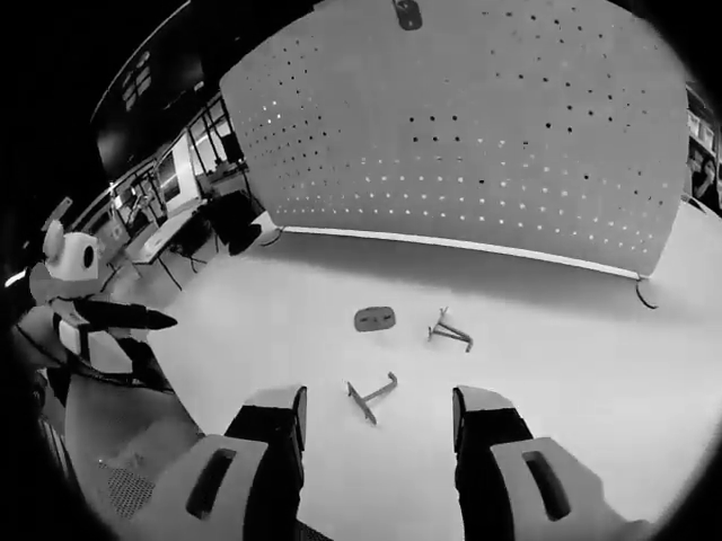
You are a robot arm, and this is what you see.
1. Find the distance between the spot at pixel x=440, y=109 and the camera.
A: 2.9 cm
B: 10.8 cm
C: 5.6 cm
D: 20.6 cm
D
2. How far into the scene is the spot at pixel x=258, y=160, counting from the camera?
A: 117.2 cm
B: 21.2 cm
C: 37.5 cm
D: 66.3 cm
C
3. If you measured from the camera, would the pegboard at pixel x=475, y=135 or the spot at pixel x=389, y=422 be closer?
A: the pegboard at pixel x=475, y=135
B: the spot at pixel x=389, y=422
B
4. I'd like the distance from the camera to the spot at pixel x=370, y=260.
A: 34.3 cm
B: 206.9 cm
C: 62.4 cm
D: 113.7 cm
A
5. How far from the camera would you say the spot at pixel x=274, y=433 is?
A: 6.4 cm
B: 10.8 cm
A
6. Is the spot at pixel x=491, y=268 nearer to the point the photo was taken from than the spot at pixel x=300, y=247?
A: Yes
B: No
A
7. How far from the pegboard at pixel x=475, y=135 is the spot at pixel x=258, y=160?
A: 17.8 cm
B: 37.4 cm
B
